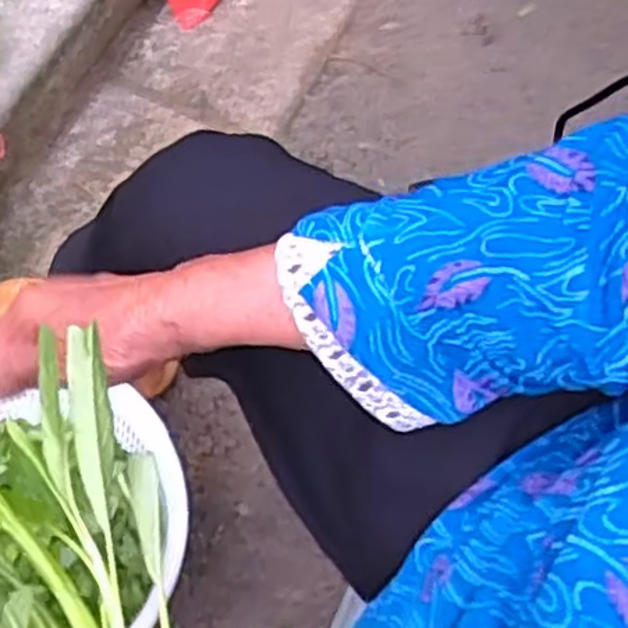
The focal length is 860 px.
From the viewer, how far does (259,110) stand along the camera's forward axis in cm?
108.8

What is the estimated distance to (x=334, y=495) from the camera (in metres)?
0.488

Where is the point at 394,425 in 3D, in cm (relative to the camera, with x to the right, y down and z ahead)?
(3.5, 5.0, 43.4)

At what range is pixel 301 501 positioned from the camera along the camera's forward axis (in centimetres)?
50.2

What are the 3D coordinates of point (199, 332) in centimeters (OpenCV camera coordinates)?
(-5.5, 0.8, 41.4)

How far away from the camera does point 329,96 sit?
1112mm

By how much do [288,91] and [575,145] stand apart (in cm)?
79.5

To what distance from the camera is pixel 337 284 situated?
386 millimetres

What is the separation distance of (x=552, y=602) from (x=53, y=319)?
25.0 cm

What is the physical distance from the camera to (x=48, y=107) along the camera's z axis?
0.986 meters

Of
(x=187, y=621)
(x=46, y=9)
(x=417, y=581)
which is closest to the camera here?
(x=417, y=581)

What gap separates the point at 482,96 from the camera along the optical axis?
1129mm

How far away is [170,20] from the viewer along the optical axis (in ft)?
3.802

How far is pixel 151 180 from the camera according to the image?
1.761 ft

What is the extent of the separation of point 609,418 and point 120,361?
0.715 feet

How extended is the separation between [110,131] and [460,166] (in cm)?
43.4

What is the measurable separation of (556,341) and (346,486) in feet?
0.520

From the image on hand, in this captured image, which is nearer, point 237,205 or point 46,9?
point 237,205

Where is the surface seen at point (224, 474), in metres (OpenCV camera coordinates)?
(-0.090, 0.151, 0.872)

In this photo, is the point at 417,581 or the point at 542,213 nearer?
the point at 542,213

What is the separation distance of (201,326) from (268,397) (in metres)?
0.080

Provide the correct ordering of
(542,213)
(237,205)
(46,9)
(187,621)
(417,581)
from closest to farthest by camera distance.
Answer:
(542,213) → (417,581) → (237,205) → (187,621) → (46,9)
